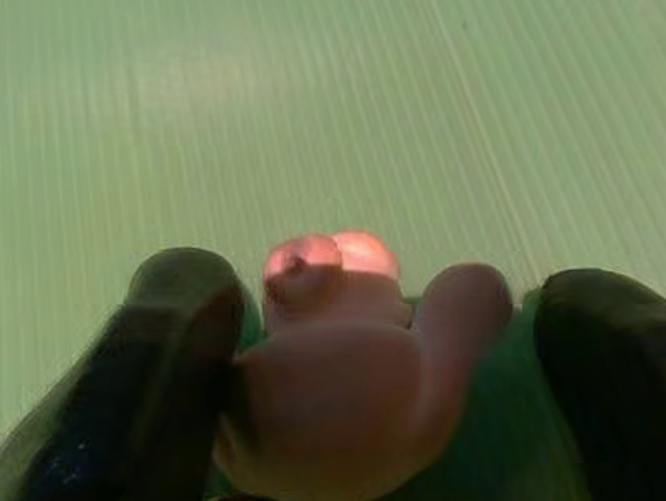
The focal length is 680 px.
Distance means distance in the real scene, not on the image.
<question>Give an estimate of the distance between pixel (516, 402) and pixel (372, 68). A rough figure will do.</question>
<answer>I get 0.07 metres.</answer>
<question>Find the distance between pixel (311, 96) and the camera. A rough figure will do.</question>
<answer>0.13 metres from the camera.</answer>
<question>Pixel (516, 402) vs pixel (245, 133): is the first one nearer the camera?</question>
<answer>yep</answer>
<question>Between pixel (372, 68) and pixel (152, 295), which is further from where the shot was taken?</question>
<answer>Probably pixel (372, 68).</answer>
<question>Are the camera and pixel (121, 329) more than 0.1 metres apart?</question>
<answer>nope</answer>
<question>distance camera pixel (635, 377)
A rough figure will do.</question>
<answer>It's about 0.07 metres away.</answer>
